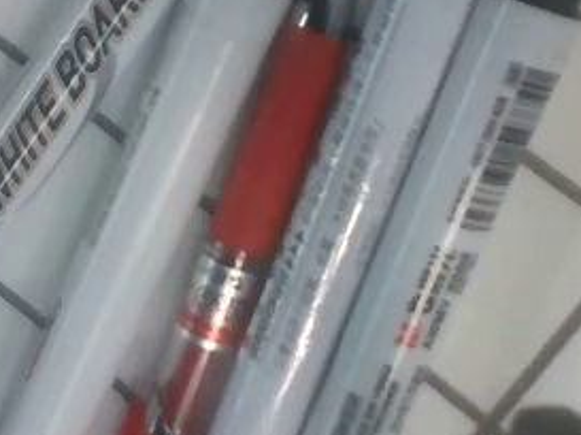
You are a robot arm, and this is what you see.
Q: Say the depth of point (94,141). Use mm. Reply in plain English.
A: From the lens, point (94,141) is about 236 mm away.
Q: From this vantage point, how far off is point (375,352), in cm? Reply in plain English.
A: In this image, the depth of point (375,352) is roughly 20.9 cm.
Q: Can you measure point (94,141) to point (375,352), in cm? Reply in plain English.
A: The segment joining point (94,141) and point (375,352) has a length of 6.7 cm.
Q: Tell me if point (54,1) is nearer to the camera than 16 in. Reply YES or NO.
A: YES
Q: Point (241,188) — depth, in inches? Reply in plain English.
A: Point (241,188) has a depth from the camera of 8.5 in.
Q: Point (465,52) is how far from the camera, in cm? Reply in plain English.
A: Point (465,52) is at a depth of 19.9 cm.
